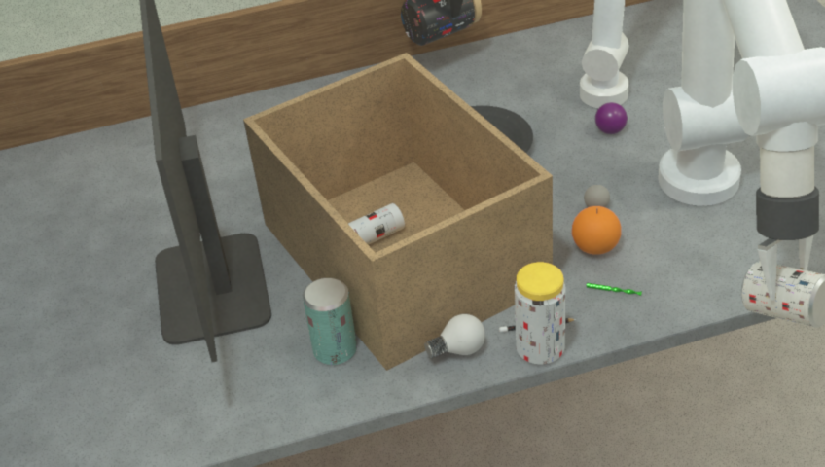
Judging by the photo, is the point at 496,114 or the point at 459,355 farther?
the point at 496,114

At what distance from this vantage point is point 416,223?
6.517 feet

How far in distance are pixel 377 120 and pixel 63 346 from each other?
62.2 centimetres

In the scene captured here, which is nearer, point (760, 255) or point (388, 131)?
point (760, 255)

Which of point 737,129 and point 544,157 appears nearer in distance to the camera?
point 737,129

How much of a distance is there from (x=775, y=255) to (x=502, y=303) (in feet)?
1.34

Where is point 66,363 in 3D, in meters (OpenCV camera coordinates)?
(-0.522, 0.196, 1.813)

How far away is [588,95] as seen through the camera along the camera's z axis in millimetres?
2179

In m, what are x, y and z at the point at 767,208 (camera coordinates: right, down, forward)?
(0.478, -0.033, 1.619)

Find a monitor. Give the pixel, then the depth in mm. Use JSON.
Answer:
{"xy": [194, 219], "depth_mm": 1743}

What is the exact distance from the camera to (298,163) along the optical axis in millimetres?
1966

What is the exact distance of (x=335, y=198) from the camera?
6.722ft

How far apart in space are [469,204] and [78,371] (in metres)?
0.67

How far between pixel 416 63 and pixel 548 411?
3.806ft

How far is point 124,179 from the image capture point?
2138 mm

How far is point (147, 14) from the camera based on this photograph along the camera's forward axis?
1646 millimetres

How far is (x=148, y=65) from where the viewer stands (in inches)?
60.40

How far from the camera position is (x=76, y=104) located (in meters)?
2.22
